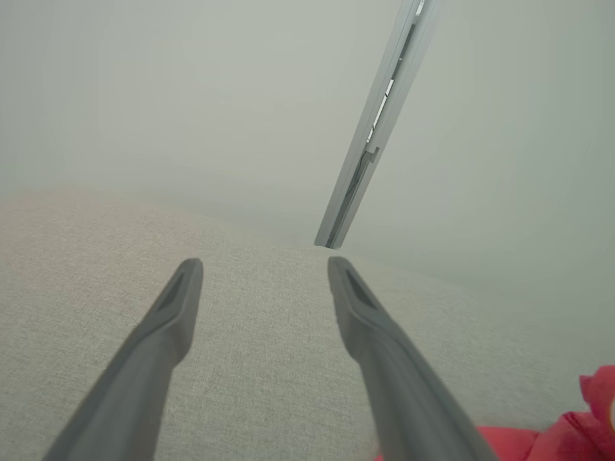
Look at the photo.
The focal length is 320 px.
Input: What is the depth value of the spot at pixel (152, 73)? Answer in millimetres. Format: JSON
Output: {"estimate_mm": 612}
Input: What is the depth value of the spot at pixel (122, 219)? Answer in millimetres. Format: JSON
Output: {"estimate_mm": 380}
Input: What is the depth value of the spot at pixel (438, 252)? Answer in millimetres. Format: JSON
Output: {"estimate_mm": 808}
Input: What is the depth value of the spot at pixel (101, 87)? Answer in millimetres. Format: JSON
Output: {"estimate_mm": 619}
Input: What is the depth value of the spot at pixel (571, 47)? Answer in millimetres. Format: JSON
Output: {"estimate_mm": 616}
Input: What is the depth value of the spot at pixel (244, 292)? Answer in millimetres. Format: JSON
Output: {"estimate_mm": 317}
